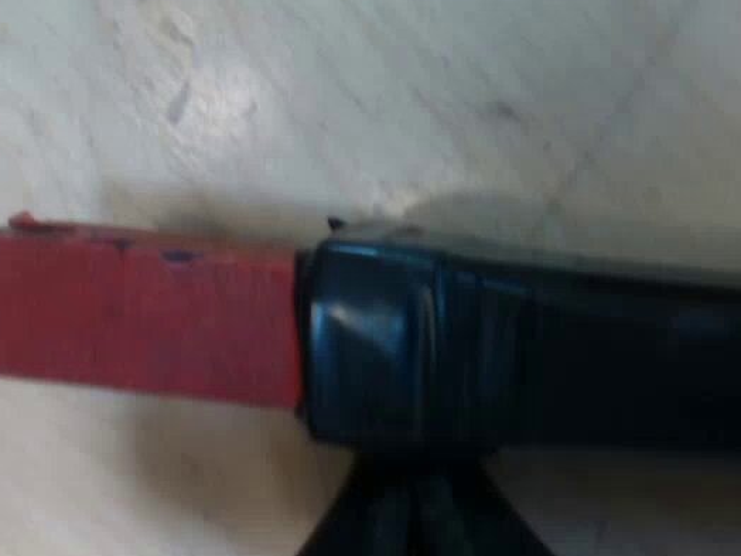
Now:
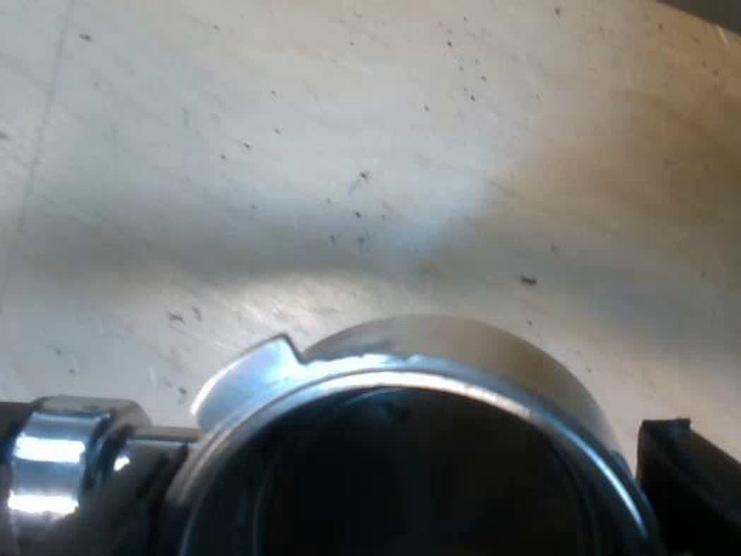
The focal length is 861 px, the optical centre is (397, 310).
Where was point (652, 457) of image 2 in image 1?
on the gripper
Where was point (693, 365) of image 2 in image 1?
out of view
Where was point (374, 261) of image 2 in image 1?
out of view
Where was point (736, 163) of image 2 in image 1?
out of view
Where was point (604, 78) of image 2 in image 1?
out of view
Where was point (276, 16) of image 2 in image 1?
out of view
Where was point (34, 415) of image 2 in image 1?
moved
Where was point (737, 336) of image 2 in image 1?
out of view
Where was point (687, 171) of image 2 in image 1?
out of view
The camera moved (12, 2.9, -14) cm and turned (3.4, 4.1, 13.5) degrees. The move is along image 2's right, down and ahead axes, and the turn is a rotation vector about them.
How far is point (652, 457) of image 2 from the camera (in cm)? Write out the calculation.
In image 1: it moves with the camera, so can't triangulate
Depth by eye: about 10.6 cm
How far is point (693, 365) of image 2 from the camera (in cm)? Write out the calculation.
In image 1: out of view, so can't triangulate
Depth by eye: about 22.8 cm
